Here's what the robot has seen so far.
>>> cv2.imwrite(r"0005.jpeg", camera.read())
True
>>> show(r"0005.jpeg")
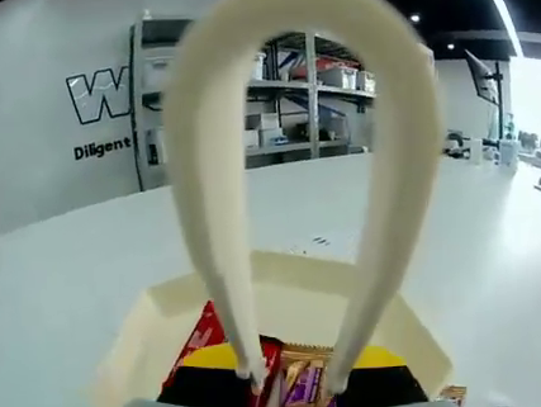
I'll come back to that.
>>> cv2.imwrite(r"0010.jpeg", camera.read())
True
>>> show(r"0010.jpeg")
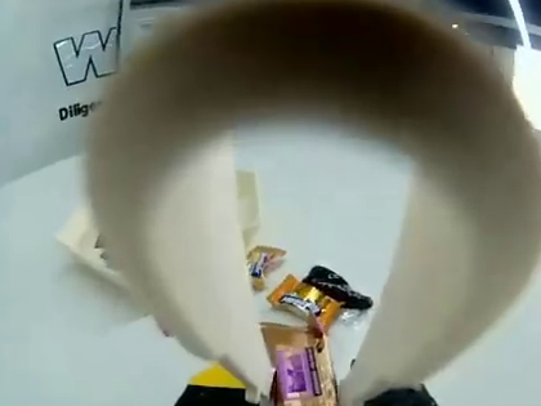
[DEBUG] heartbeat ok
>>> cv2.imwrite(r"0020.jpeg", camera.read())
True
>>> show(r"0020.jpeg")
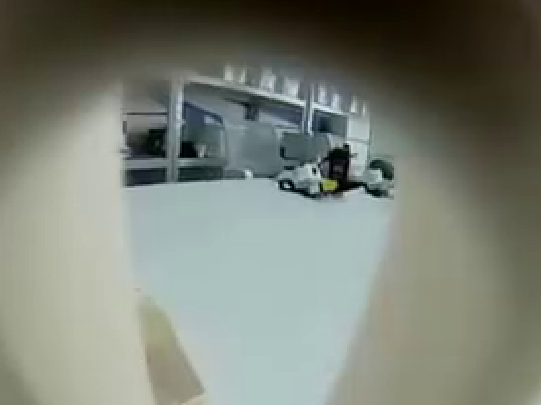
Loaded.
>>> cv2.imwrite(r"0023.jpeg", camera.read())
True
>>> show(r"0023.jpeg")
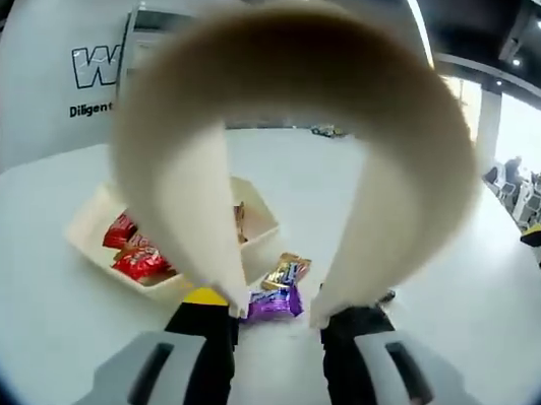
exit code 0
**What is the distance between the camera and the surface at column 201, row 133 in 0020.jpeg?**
9.4 feet.

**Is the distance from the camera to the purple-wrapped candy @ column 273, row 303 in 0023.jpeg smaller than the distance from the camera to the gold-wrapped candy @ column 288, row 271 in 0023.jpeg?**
Yes.

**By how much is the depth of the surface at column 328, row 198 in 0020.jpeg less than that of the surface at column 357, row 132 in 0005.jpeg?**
4.7 feet.

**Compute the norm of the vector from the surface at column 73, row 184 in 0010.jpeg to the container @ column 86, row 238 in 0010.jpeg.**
1.0 feet.

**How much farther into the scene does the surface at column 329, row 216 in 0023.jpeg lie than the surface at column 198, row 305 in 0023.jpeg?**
0.6 feet.

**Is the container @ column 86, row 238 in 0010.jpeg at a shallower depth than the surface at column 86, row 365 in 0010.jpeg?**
No.

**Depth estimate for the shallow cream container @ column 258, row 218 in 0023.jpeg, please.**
0.6 feet.

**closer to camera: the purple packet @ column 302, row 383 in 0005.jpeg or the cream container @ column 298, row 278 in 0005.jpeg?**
The purple packet.

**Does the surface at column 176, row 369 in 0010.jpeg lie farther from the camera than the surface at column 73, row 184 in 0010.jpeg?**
No.

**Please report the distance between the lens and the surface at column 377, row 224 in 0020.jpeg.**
2.9 feet.

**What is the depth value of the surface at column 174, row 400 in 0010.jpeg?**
0.3 feet.

